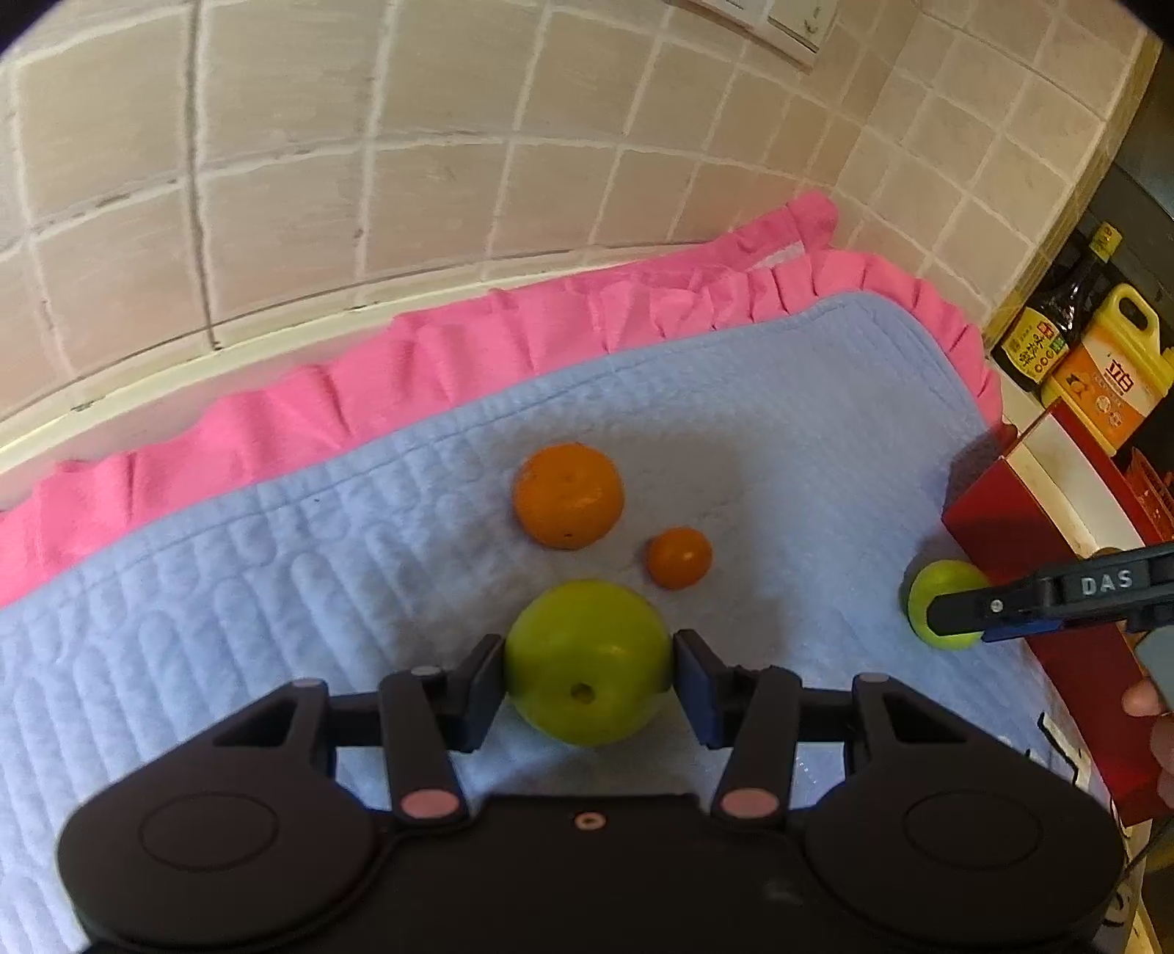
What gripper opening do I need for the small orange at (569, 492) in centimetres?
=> 4.2
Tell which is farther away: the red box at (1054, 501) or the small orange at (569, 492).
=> red box
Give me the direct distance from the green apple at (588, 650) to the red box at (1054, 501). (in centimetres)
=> 48.6
